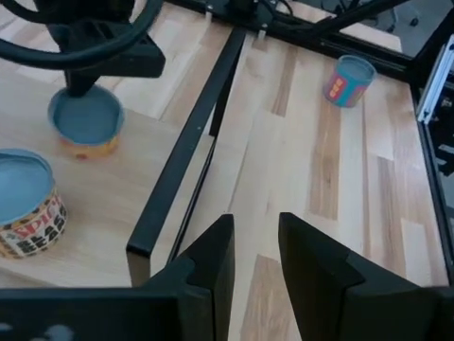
In this image, is the pepper-print can at (1,199) less than 500 mm from the tips of the fingers? Reply YES or NO. YES
